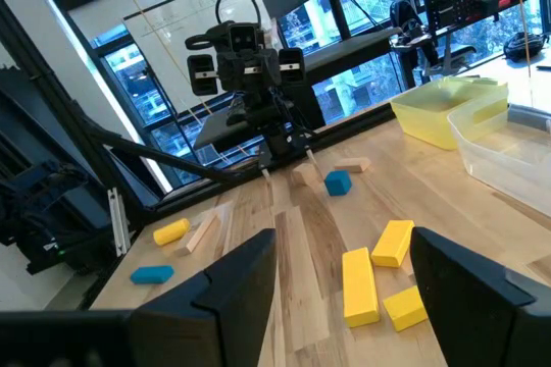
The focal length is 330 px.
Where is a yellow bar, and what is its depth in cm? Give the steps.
Pixel: (361, 299)
Edges: (343, 289), (374, 285)
Apparent span = √((374 - 343)² + (289 - 285)²) = 31 px
Actual span ≈ 3.0 cm
Depth = focal length × actual span / apparent span = 330 × 3.0 / 31 = 31.9 cm
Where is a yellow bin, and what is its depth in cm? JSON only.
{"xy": [458, 90], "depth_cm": 64.1}
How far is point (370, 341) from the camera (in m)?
0.275
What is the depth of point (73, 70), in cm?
293.9
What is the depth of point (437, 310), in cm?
8.7
